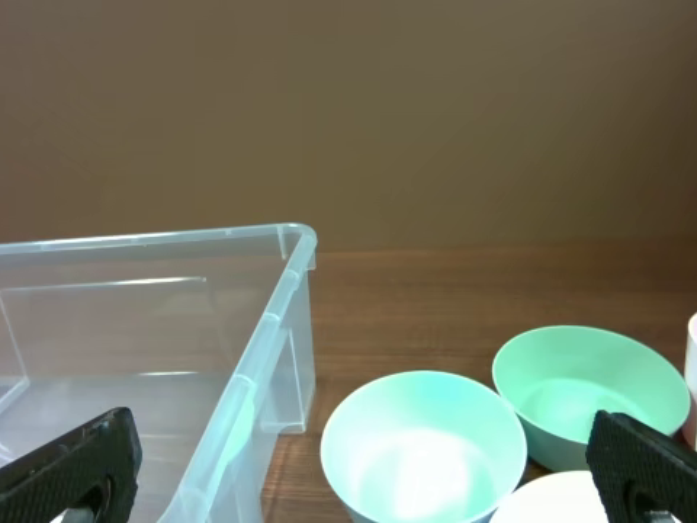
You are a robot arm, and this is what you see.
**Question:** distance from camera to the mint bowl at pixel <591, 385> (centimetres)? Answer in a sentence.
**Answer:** In camera coordinates, the mint bowl at pixel <591, 385> has a depth of 34.8 cm.

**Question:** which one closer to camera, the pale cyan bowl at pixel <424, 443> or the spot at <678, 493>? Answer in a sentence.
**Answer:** Between the pale cyan bowl at pixel <424, 443> and the spot at <678, 493>, the one closer to the camera is the spot at <678, 493>.

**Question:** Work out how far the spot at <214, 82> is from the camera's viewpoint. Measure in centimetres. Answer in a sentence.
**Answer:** From the lens, the spot at <214, 82> is about 57.0 cm away.

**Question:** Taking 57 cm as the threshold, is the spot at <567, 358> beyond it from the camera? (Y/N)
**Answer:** N

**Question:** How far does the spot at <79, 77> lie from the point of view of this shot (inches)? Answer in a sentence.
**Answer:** The spot at <79, 77> lies at roughly 23.3 in from the camera.

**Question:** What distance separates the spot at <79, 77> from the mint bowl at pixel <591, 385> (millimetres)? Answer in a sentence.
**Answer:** Going straight from the spot at <79, 77> to the mint bowl at pixel <591, 385> covers 652 mm.

